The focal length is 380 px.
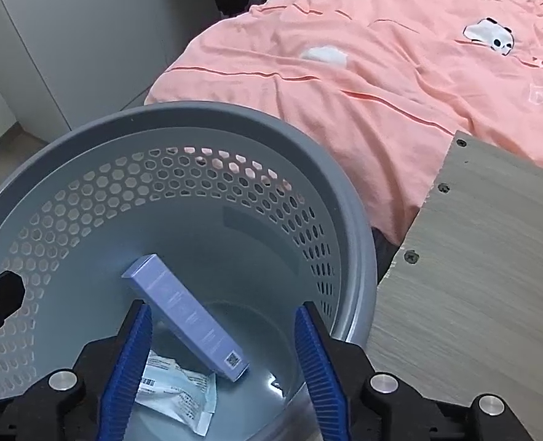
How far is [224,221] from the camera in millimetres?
329

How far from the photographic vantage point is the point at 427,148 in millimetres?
356

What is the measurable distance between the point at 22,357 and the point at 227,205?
0.206 m

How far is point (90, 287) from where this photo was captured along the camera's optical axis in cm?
31.2

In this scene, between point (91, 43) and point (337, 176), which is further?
point (91, 43)

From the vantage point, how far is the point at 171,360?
0.352m

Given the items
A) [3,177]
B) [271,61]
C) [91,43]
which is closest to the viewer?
[271,61]

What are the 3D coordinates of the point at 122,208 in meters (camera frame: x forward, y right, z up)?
(0.311, -0.129, 0.011)

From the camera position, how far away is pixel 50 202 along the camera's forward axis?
0.853 ft

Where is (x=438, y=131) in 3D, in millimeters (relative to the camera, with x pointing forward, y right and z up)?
(366, 180, 92)

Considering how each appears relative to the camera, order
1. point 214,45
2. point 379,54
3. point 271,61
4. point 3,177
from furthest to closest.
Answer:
point 3,177 > point 214,45 > point 271,61 > point 379,54

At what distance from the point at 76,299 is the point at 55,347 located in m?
0.051

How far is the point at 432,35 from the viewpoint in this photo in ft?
1.612

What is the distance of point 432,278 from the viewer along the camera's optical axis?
0.187m

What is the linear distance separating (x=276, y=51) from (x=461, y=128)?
0.959 feet

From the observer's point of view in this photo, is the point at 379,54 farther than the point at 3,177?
No

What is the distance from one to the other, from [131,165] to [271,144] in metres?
0.122

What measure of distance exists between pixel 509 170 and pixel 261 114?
177 mm

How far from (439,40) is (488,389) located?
0.497 m

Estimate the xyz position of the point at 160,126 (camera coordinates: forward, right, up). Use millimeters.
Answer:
(270, -83, 71)

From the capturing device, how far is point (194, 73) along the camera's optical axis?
0.548 meters

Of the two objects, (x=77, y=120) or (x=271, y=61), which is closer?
(x=271, y=61)

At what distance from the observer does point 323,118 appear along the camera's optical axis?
0.421m
